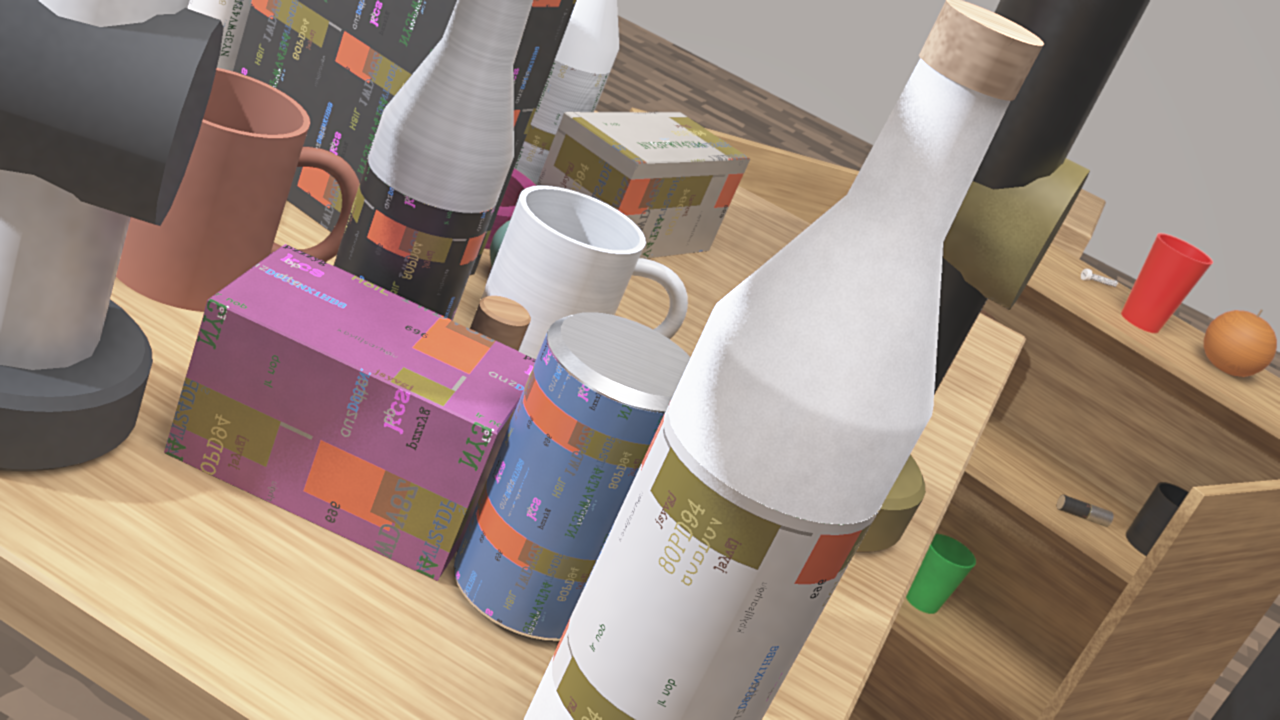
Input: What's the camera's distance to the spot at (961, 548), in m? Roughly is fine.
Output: 2.04 metres
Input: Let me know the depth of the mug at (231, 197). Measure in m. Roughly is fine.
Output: 0.68 metres
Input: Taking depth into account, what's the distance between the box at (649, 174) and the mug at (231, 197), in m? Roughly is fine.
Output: 0.32 metres
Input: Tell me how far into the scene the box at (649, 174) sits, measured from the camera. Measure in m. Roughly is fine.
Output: 0.92 metres
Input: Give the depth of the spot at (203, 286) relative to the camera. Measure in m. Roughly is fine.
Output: 0.70 metres
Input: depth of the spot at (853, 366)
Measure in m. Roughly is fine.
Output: 0.43 metres
